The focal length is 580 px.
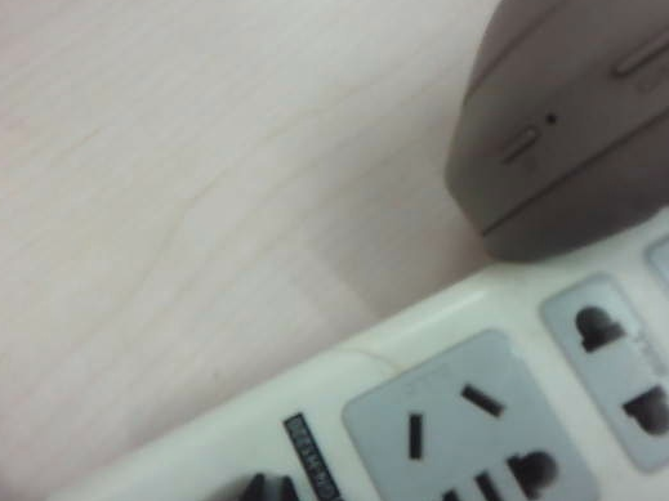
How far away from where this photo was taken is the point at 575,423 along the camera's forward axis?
8.9cm

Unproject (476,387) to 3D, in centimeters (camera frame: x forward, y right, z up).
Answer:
(9.1, 2.2, -2.1)

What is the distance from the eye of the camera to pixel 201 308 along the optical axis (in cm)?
12.7

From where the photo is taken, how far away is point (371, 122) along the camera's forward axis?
0.134m

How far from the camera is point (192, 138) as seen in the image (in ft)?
0.443

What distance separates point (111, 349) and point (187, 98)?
6.0 cm

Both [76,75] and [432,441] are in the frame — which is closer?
[432,441]

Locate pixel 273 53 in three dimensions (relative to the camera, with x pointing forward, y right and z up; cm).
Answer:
(13.9, -1.4, 4.6)

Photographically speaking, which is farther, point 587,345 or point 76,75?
point 76,75

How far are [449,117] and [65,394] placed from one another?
0.104 metres

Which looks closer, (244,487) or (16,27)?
(244,487)

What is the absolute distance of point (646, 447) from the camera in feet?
0.287

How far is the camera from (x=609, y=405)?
0.293 feet

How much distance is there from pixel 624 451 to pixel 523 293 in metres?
0.027

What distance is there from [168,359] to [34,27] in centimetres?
8.7

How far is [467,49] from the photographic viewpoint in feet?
0.450

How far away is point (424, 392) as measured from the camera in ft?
0.297

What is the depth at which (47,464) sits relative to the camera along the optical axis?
12.1cm

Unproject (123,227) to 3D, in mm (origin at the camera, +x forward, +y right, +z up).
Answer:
(131, -47, 5)

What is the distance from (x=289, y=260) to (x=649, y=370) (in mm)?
71

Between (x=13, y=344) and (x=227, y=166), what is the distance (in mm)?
60
